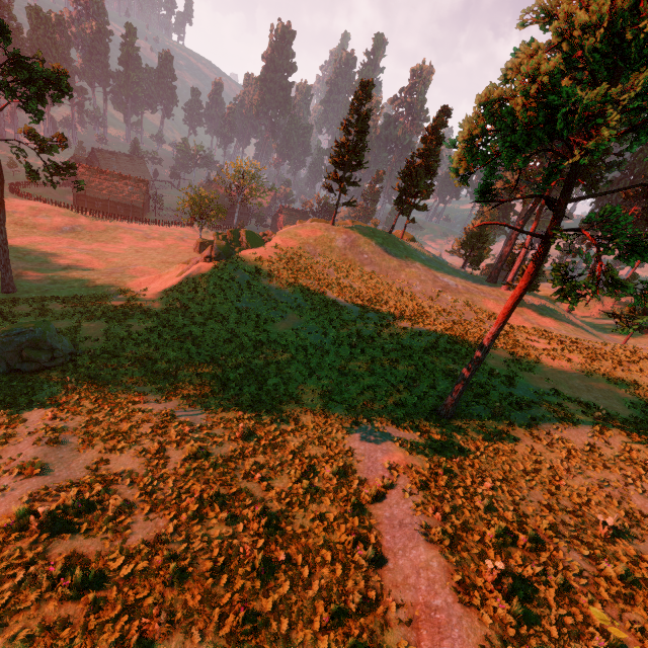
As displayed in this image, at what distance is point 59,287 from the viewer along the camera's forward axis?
3334 cm

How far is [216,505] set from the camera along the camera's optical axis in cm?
997

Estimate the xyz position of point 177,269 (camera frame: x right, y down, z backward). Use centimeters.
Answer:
(-1695, -627, -3753)

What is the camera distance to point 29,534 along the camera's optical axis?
27.1 ft

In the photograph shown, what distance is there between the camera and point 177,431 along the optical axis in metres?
14.4

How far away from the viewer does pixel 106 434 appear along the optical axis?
13906mm

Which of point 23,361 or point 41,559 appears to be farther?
point 23,361

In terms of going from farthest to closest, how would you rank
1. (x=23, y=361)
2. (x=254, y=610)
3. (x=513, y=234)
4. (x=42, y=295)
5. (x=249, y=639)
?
(x=513, y=234), (x=42, y=295), (x=23, y=361), (x=254, y=610), (x=249, y=639)

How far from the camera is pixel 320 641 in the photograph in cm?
691

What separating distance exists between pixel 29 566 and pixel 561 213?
63.3 feet

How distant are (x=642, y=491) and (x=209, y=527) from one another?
16827mm

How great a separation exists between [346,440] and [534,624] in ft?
28.9

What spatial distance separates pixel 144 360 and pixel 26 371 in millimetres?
6327

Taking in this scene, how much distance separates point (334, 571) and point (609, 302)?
238ft

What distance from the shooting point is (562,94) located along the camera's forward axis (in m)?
8.79

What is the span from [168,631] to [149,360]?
17914mm

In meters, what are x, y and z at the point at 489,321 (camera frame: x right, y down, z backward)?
(17.18, -0.26, -33.62)

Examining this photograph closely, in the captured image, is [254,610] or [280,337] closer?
[254,610]

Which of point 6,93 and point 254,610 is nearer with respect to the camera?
point 254,610

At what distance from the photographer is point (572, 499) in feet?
42.7

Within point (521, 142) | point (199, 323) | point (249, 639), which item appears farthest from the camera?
point (199, 323)

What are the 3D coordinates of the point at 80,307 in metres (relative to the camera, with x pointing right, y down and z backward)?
(-21.81, -1.50, -29.02)

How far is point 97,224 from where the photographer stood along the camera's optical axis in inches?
2216
